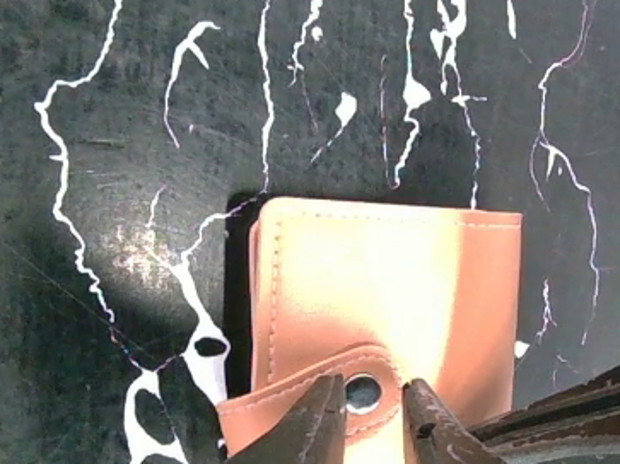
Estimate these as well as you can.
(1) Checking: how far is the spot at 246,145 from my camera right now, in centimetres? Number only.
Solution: 15.6
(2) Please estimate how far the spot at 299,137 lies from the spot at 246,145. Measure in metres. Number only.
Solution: 0.013
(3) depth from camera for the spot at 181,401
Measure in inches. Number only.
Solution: 6.0
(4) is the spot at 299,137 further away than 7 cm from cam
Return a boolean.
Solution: true
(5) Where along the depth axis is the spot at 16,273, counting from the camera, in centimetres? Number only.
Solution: 13.7
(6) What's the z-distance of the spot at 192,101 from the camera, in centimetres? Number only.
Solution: 15.0
